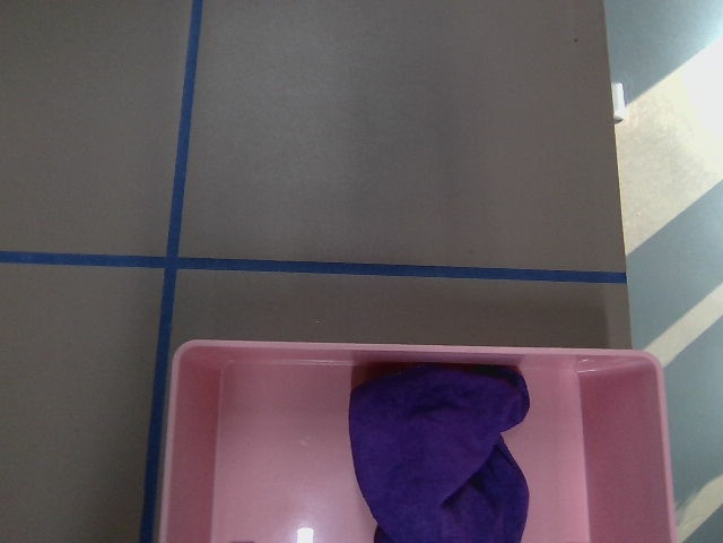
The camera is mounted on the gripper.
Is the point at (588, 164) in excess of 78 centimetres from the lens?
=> No
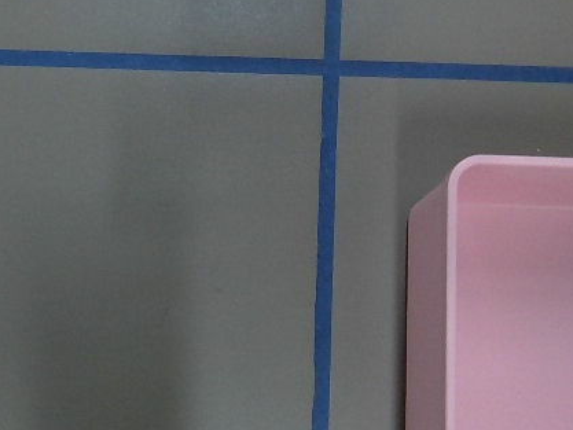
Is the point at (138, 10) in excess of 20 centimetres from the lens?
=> Yes
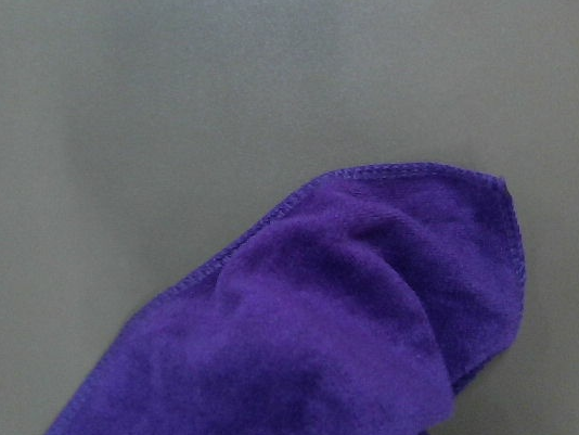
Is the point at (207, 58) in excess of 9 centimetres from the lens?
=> Yes
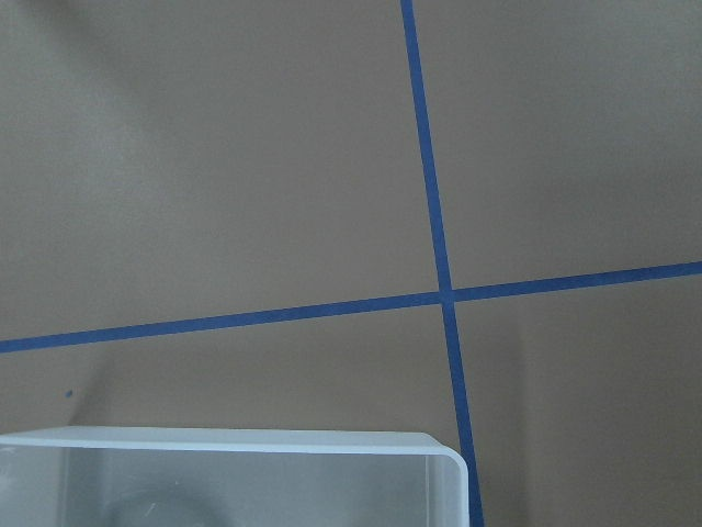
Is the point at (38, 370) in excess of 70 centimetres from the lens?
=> No
